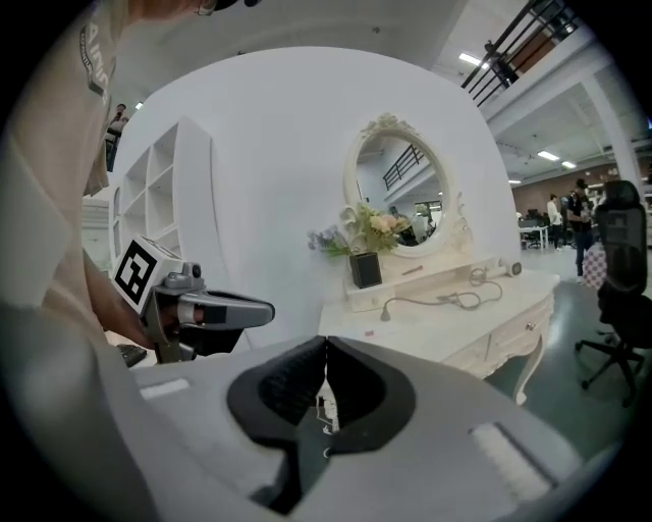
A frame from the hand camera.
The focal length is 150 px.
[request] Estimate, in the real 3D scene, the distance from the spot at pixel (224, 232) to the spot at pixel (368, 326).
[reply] 843 mm
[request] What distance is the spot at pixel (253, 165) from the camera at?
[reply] 709 mm
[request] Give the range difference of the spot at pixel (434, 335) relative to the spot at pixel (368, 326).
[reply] -88 mm
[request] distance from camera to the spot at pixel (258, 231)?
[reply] 745 mm
